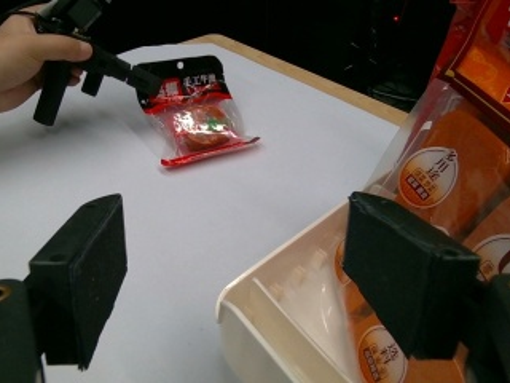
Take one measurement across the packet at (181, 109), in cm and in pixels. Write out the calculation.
Actual size ≈ 10.5 cm
Opposite edges: (151, 121), (228, 92)
Size in pixels = √((228 - 151)² + (121 - 92)²) = 82 px
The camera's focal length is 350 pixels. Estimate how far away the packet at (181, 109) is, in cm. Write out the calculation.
Depth = focal length × actual size / size in pixels = 350 × 10.5 / 82 = 44.8 cm
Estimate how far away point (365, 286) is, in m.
0.090
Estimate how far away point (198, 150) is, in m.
0.381
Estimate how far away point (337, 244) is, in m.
0.273
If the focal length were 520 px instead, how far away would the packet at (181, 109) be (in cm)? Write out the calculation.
Depth = focal length × actual size / size in pixels = 520 × 10.5 / 82 = 66.6 cm
